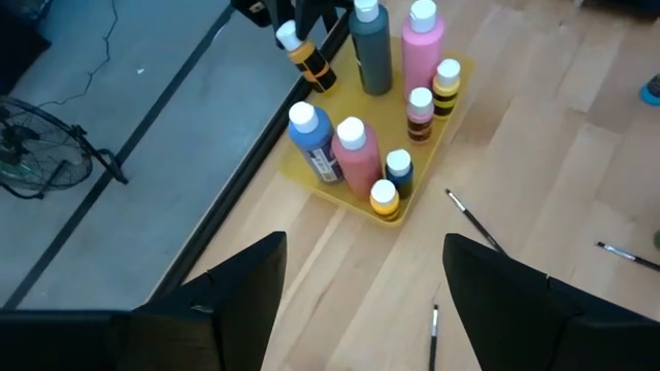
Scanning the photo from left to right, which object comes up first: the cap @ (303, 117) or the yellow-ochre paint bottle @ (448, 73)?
the cap
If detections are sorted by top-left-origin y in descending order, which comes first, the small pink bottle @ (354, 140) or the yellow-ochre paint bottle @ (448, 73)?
the small pink bottle
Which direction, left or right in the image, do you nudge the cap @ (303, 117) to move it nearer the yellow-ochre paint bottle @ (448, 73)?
right
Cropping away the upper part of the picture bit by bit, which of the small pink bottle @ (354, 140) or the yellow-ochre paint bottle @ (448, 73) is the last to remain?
the small pink bottle
